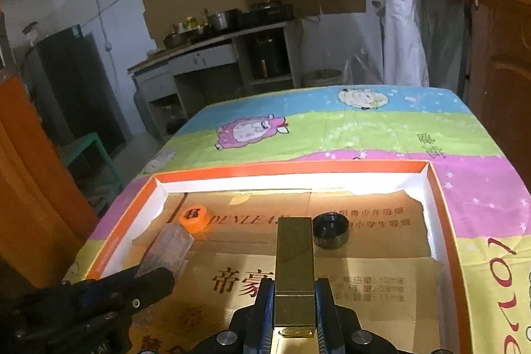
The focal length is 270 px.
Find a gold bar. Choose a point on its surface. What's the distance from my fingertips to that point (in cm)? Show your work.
Where the fingertips would meet: pixel (298, 290), depth ≈ 12.9 cm
Gold bar: pixel (295, 279), depth ≈ 12.0 cm
Forward = object depth - fingertip depth = 12.0 - 12.9 = -0.9 cm
Right of the fingertips ≈ -0.2 cm
Down from the fingertips ≈ -0.8 cm
Straight-line distance = √(forward² + right² + down²) = √((-0.9)² + (-0.2)² + (-0.8)²) = 1.2 cm
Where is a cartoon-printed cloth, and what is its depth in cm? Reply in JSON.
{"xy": [494, 235], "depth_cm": 18.6}
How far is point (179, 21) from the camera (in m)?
1.62
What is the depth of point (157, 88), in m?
1.58
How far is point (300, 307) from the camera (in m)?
0.11
